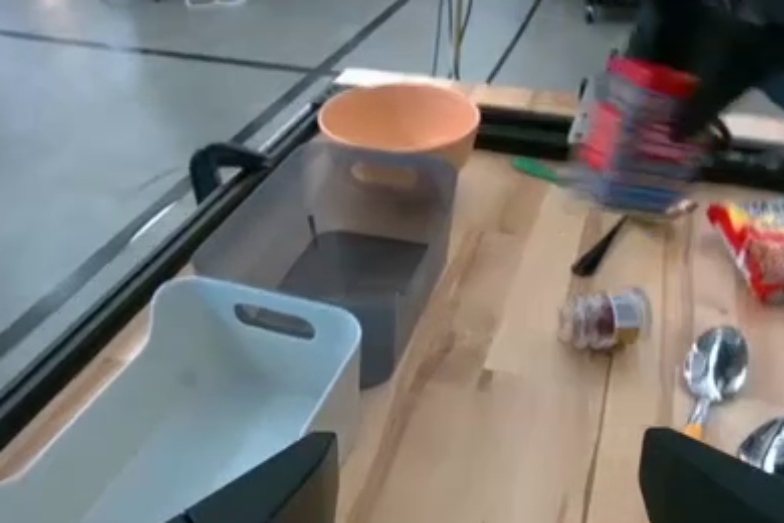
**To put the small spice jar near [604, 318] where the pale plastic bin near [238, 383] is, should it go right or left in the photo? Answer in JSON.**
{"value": "left"}

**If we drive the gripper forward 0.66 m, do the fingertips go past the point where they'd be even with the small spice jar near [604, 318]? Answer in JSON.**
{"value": true}

